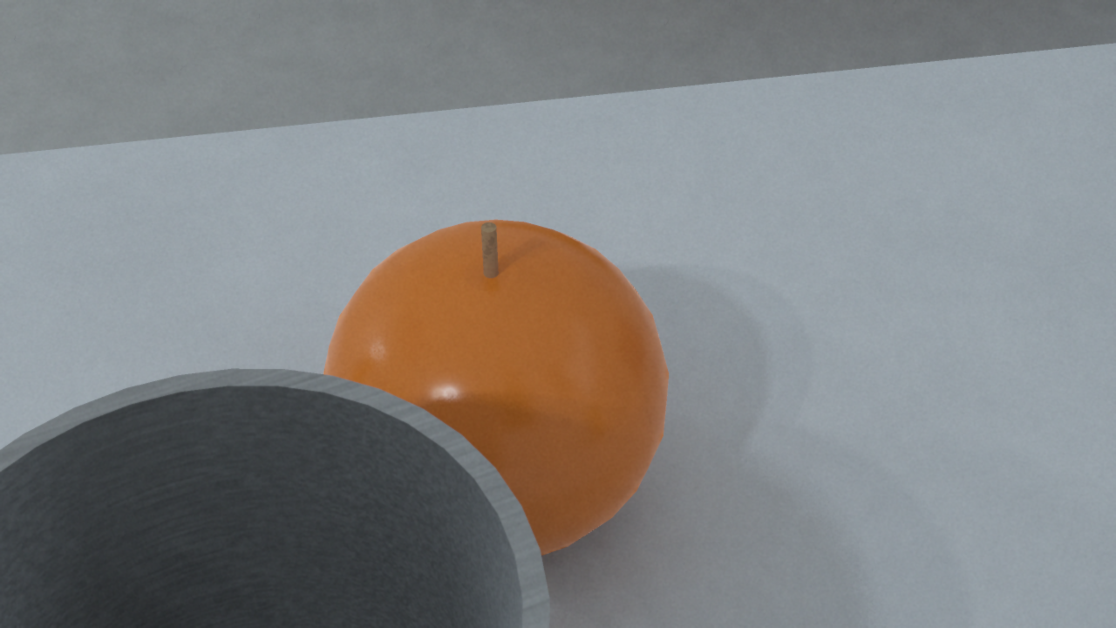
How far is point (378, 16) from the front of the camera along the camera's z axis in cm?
152.3

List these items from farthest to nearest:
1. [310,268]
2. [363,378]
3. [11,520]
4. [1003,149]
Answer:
[1003,149]
[310,268]
[363,378]
[11,520]

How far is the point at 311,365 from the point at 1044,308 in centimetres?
16.2

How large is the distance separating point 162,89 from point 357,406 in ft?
4.364

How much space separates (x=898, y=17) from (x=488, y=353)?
1.391 metres

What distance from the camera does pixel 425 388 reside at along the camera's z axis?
22.3cm

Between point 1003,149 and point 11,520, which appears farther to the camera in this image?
point 1003,149

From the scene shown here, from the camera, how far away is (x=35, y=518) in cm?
17.4

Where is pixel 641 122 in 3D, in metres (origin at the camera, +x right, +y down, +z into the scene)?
(0.021, -0.049, 0.357)

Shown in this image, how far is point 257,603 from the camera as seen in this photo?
20.1 cm

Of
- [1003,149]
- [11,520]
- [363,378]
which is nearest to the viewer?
[11,520]

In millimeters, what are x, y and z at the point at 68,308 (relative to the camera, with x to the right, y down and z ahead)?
(-109, -1, 309)

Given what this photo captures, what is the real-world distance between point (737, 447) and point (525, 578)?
0.130 metres

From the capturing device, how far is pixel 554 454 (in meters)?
0.225

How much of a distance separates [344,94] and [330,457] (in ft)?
4.180

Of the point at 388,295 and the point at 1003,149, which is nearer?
the point at 388,295

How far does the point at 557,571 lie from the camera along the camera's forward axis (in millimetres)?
258

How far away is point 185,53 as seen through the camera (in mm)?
1473

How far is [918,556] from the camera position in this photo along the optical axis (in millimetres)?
260

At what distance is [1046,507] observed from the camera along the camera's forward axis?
26.9 cm

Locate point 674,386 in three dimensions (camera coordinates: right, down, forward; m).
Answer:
(0.024, 0.015, 0.291)

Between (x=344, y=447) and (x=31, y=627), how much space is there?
0.046 meters

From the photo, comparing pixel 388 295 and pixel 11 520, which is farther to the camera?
pixel 388 295
